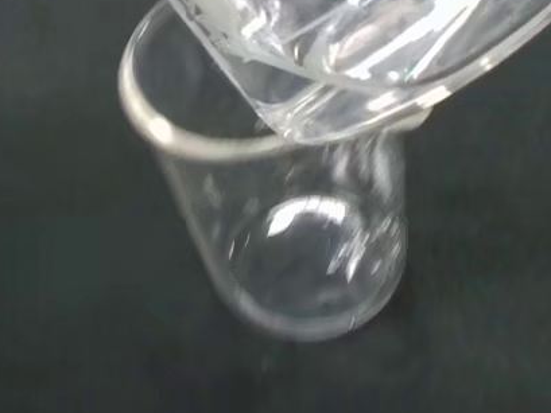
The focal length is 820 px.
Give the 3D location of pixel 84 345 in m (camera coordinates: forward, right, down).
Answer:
(0.269, -0.063, 0.046)

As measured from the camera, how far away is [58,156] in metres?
0.321

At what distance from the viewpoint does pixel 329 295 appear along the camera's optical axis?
258mm

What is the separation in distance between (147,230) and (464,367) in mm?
118

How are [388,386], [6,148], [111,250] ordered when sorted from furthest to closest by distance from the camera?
[6,148], [111,250], [388,386]

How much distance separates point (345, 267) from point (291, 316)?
23 millimetres

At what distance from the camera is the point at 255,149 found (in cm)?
19.3

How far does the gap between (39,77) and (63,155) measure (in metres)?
0.050

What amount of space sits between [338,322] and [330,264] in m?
0.019

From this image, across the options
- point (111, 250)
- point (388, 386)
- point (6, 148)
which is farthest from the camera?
point (6, 148)

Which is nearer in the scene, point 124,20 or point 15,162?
point 15,162

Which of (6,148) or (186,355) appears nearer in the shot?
(186,355)

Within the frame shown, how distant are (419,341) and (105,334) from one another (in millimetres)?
101

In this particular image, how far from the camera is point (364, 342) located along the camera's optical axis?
25.6 centimetres

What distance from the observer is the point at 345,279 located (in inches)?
10.16

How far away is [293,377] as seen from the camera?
252 millimetres

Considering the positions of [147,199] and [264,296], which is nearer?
[264,296]

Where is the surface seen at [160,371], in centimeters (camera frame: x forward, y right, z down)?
(25.9, -3.6, 5.2)

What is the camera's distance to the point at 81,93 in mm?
342

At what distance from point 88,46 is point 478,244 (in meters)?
0.191

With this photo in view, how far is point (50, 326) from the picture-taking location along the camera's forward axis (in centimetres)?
27.5

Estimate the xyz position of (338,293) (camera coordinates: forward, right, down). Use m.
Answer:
(0.258, 0.020, 0.027)

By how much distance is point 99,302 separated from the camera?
27.8cm
